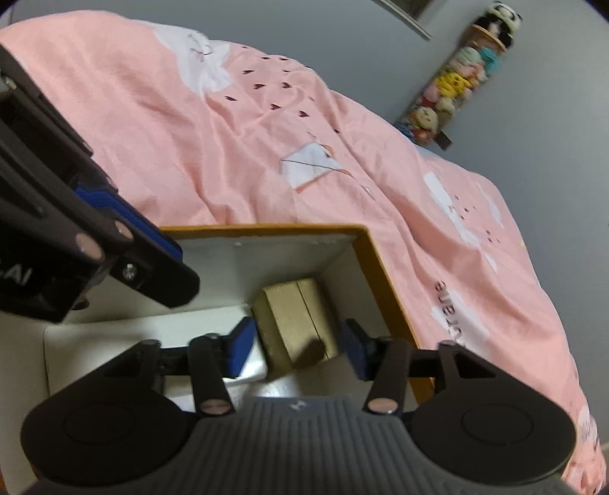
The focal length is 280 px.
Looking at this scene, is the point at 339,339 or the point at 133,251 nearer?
the point at 133,251

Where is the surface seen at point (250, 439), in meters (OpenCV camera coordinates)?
(-0.009, 0.034, 0.045)

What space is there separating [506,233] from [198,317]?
0.827 meters

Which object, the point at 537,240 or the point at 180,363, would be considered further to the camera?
the point at 537,240

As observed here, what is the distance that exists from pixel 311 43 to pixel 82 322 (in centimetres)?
142.9

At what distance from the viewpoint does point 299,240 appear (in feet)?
0.525

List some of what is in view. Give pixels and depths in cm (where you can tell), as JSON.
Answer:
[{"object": "orange-rimmed carton", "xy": [384, 289], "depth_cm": 15.6}, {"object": "white packet", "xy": [152, 334]}, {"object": "small gold box", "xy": [298, 321], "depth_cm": 18.3}]

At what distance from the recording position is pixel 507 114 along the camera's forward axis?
1.250 metres

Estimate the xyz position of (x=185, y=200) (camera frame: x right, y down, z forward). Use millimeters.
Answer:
(-90, -44, 210)

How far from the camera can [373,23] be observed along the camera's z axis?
1.041 m

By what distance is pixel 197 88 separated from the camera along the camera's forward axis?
0.253 metres

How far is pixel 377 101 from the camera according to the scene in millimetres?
1562

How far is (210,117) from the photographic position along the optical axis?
0.875ft

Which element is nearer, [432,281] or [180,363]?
[180,363]

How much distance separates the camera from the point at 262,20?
90.2 centimetres

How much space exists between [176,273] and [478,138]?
1969mm

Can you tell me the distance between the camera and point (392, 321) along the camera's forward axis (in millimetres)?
150

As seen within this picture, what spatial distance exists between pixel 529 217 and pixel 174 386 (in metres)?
1.840
